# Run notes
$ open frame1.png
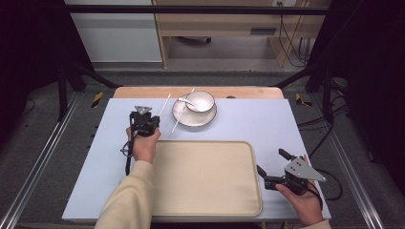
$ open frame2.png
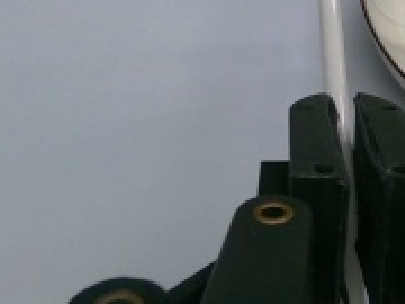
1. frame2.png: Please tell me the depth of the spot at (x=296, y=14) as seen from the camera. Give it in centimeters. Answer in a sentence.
The spot at (x=296, y=14) sits about 24 cm away.
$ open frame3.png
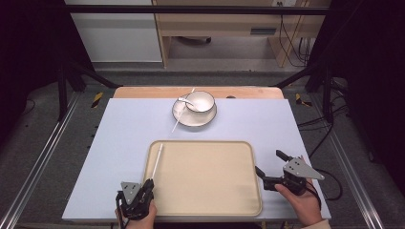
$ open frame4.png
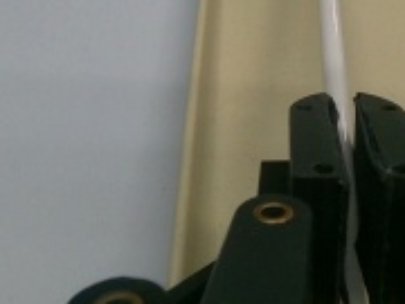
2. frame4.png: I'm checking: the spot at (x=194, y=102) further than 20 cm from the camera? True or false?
false
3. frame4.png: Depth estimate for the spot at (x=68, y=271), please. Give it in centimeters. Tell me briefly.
Estimated at 13 cm.
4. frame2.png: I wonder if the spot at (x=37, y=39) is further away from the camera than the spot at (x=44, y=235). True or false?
true
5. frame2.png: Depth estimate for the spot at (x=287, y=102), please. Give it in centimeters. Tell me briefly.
Estimated at 21 cm.
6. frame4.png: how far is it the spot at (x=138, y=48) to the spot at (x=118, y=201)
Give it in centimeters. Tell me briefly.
Around 6 cm.
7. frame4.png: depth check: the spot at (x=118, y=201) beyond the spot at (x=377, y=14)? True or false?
false
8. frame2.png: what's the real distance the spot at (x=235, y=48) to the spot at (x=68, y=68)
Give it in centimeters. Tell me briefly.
About 7 cm, straight-line.
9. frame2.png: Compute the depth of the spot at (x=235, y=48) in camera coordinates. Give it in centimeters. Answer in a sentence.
Its depth is about 23 cm.
